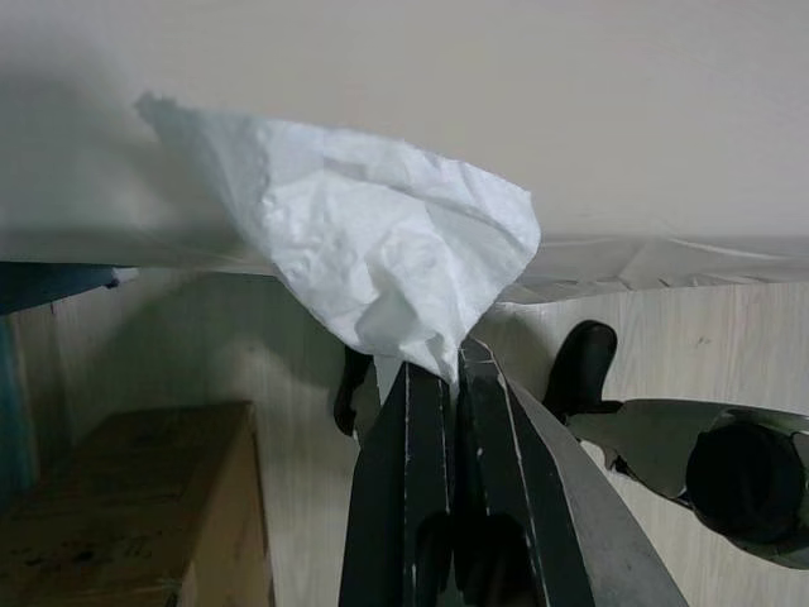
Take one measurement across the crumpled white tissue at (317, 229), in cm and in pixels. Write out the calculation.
Actual span ≈ 2.8 cm
Endpoints: (295, 296), (351, 131)
Apparent span = sqrt((351 - 295)^2 + (296 - 131)^2) = 174 px
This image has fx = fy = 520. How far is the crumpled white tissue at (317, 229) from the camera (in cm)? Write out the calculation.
Distance from the camera = focal length * actual span / apparent span = 520 * 2.8 / 174 = 8.4 cm
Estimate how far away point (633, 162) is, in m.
0.25
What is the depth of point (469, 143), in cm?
24.6
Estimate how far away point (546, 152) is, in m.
0.25
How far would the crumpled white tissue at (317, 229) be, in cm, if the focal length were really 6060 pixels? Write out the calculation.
Distance from the camera = focal length * actual span / apparent span = 6060 * 2.8 / 174 = 97.5 cm
